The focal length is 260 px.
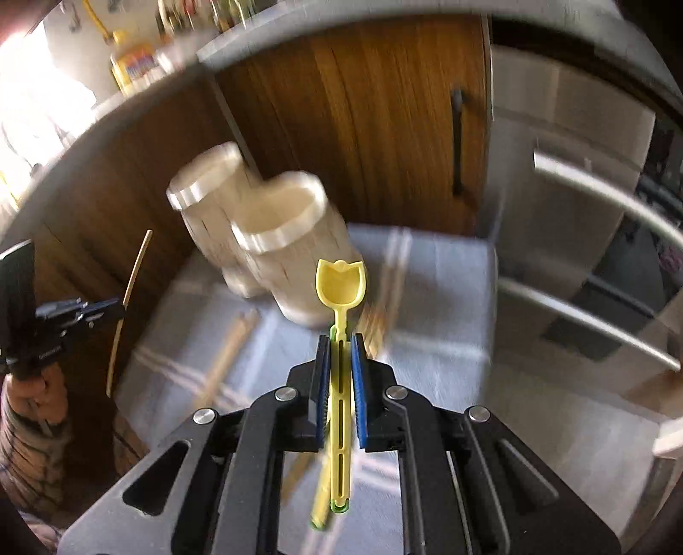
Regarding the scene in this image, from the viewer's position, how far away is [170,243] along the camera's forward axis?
439 mm

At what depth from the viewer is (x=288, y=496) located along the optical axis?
6.64 inches

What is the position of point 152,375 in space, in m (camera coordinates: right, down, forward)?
(-0.256, 0.131, 0.277)

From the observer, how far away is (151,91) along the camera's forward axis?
0.26m

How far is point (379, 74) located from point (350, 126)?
10.0 cm

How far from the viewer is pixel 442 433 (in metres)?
0.07

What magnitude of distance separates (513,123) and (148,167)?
547 millimetres

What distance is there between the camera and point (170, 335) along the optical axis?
0.31 metres

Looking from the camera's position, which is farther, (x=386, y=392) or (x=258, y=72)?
(x=258, y=72)

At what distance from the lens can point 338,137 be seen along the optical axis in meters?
0.36

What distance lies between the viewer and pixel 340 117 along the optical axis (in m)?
0.32

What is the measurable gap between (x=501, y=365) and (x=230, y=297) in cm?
61.9

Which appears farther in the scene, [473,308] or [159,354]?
[159,354]

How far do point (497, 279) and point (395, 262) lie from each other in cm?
12.0

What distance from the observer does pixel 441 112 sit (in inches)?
9.47

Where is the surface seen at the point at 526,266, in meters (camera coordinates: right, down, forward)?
(0.288, -0.021, 0.328)

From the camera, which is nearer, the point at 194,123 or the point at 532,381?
the point at 194,123

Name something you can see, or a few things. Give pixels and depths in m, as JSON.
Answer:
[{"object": "cream ceramic utensil holder", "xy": [273, 255], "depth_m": 0.186}, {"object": "yellow plastic spoon", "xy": [340, 283], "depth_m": 0.132}]
